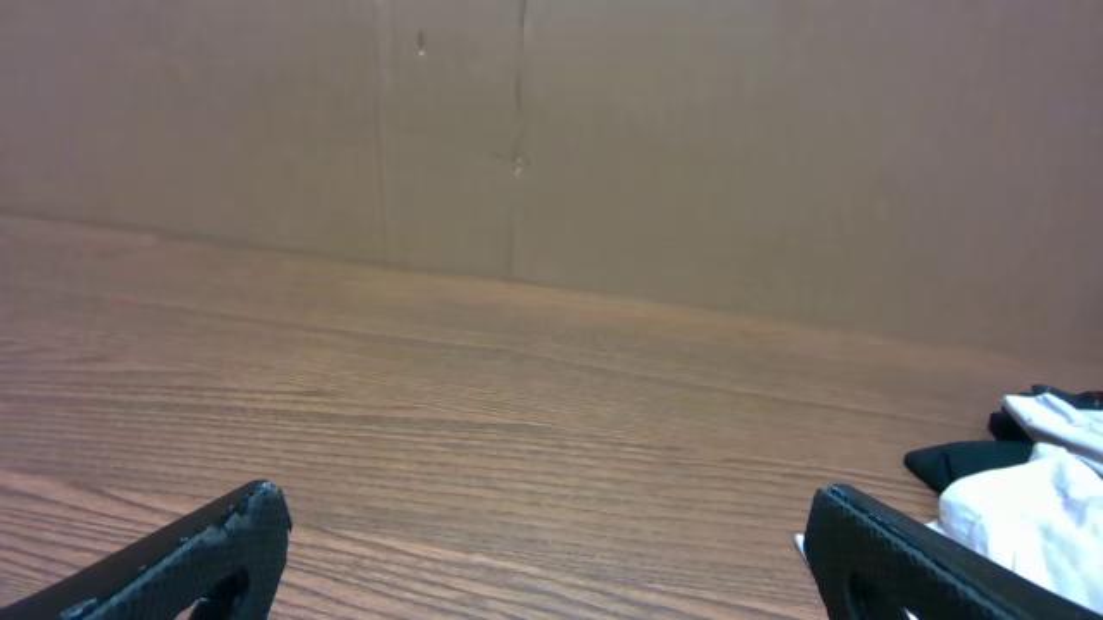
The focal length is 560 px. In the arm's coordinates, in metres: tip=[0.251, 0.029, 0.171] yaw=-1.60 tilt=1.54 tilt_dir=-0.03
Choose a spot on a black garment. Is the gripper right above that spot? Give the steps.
Black garment: pixel (940, 464)
Spot straight below the gripper: below the image
Offset right in the image ~ 0.285 m
Offset up in the image ~ 0.228 m
Image right, in the arm's axes = (cos(yaw), sin(yaw)) = (cos(-1.60), sin(-1.60)) = (-0.029, -1.000)
Image up, in the arm's axes = (-sin(yaw), cos(yaw)) = (1.000, -0.029)
Move = offset right * image right + offset up * image up = 0.285 * (-0.029, -1.000) + 0.228 * (1.000, -0.029) = (0.220, -0.292) m
Target = tip + move = (0.251, 0.029) + (0.220, -0.292) = (0.471, -0.263) m
Distance to move = sqrt(0.220**2 + (-0.292)**2) = 0.366 m
Lined up (within 0.02 m)? 0.366 >= 0.02, so no
